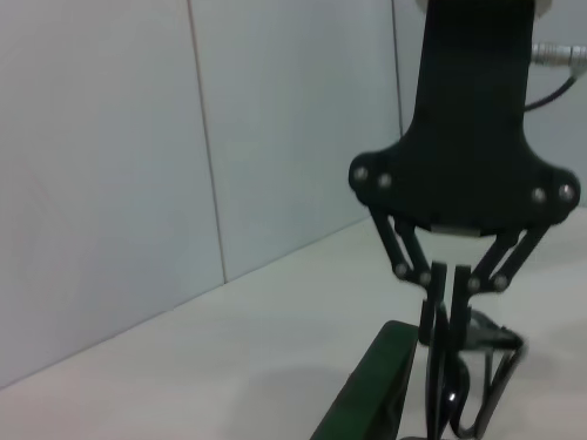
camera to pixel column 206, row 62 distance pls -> 65.4 cm
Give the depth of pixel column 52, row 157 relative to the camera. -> 52.9 cm
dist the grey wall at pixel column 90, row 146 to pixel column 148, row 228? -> 9.0 cm
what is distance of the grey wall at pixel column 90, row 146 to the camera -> 55.6 cm
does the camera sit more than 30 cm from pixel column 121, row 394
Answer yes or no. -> yes
